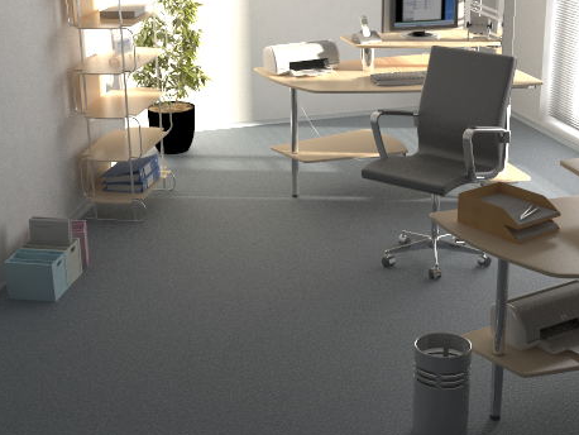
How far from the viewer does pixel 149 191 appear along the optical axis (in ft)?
21.6

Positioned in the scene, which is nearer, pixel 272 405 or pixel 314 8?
pixel 272 405

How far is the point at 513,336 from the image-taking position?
4244 millimetres

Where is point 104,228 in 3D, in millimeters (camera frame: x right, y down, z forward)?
(-1060, 62, 6405)

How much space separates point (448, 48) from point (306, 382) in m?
2.09

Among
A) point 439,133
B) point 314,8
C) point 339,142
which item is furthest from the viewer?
point 314,8

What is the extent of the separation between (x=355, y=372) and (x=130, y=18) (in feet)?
8.82

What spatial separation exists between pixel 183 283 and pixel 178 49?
2568 millimetres

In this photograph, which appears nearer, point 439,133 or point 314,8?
point 439,133

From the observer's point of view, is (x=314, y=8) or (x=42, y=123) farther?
(x=314, y=8)

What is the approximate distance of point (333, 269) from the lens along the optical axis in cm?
576

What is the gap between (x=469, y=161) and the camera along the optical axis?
540cm

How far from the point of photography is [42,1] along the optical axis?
19.6ft

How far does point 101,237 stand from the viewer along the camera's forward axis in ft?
20.6

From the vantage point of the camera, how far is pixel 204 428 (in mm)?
4299

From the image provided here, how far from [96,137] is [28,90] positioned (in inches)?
40.9

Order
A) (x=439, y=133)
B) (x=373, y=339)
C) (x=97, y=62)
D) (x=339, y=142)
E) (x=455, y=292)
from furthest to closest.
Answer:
(x=339, y=142) > (x=97, y=62) > (x=439, y=133) > (x=455, y=292) > (x=373, y=339)

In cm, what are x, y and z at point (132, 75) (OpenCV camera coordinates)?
(-113, -102, 808)

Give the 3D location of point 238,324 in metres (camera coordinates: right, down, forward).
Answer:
(-0.24, 0.49, 5.17)

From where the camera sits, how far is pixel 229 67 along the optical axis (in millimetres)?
8268

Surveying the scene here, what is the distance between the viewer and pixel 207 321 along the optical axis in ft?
17.1

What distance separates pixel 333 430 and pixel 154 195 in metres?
3.01

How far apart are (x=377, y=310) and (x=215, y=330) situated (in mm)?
777
